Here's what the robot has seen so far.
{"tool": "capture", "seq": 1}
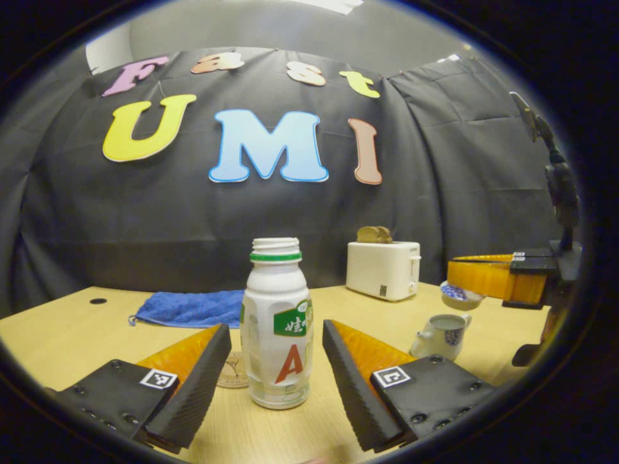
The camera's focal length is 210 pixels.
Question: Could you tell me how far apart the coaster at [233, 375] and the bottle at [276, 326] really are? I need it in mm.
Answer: ~159 mm.

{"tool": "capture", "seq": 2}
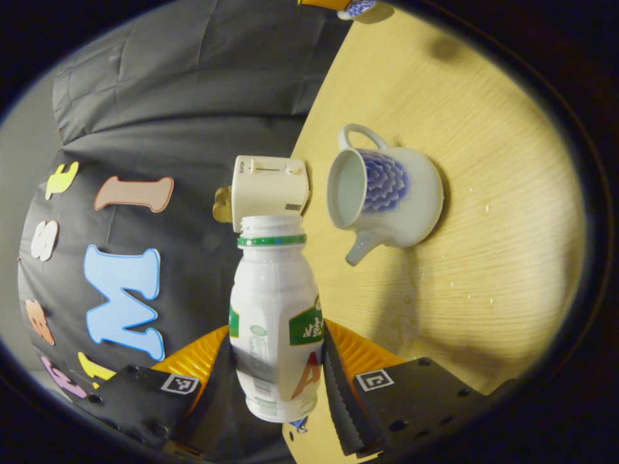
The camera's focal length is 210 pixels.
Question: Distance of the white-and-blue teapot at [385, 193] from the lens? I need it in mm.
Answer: ~145 mm.

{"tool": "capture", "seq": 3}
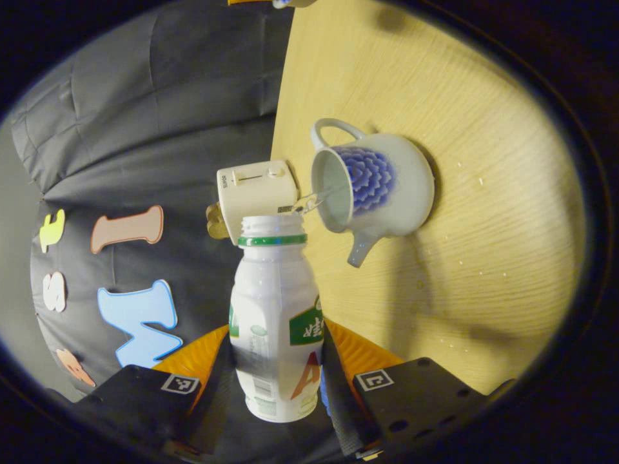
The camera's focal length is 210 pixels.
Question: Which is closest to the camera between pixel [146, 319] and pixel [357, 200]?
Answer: Pixel [357, 200].

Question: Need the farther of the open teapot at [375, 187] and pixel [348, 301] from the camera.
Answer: Pixel [348, 301].

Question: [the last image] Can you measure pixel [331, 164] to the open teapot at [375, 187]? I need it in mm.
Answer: ~50 mm.

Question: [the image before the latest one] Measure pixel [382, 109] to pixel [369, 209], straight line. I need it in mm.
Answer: ~182 mm.

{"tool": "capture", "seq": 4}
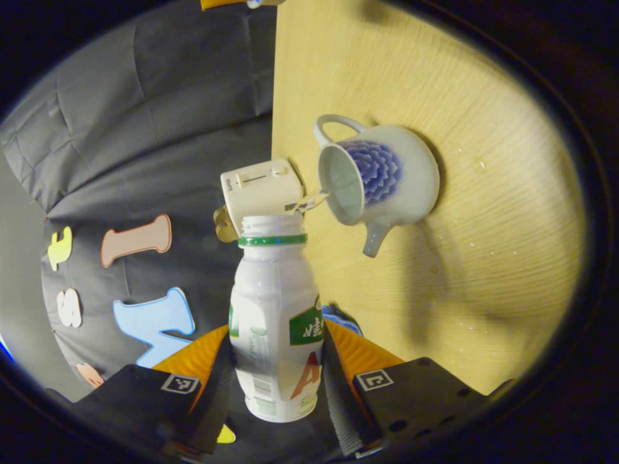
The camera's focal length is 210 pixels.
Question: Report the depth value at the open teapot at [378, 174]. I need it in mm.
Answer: ~138 mm.

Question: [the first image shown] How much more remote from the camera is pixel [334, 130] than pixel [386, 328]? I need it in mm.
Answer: ~390 mm.

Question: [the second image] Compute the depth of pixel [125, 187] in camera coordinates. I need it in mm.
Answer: ~510 mm.

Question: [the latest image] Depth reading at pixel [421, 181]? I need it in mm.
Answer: ~143 mm.

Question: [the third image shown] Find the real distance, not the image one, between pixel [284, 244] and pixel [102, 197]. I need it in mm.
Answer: ~940 mm.

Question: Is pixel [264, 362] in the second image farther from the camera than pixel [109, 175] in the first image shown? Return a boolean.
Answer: False

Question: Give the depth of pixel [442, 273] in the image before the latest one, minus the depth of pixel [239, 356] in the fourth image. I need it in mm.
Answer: 63 mm.

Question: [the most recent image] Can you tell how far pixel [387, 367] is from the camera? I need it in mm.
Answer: ~67 mm.

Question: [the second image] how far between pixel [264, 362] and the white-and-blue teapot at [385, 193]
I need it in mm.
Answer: ~147 mm.

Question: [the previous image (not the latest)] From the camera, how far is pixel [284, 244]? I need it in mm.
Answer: ~99 mm.

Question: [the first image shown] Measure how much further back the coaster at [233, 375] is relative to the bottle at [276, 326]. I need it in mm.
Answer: ~61 mm.

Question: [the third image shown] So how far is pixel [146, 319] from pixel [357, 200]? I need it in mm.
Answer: ~649 mm.

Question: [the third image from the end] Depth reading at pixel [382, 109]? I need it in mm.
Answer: ~214 mm.

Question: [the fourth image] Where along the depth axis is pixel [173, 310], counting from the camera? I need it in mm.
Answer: ~469 mm.

